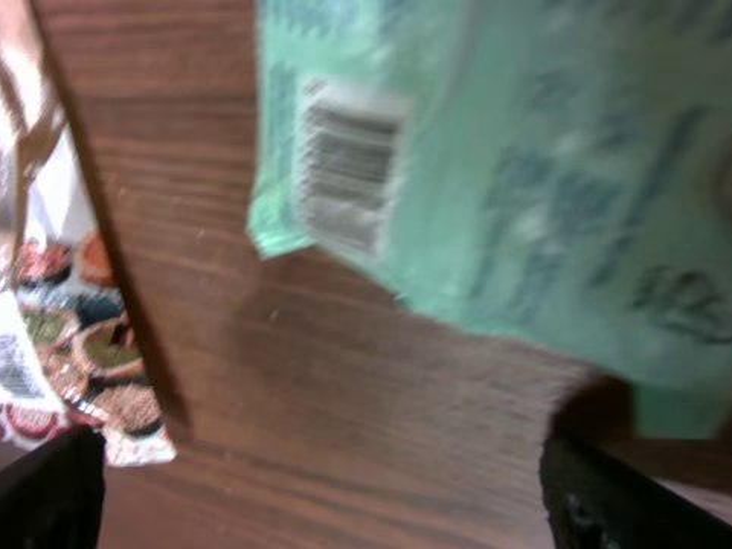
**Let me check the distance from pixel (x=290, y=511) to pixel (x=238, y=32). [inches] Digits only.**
5.2

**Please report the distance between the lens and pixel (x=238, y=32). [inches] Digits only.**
3.6

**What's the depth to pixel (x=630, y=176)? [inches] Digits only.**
2.9

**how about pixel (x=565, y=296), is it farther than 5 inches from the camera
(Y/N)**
N

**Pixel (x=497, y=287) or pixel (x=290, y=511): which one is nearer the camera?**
pixel (x=497, y=287)

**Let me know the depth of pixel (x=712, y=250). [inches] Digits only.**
2.9

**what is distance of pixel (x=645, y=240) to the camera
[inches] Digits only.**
3.0

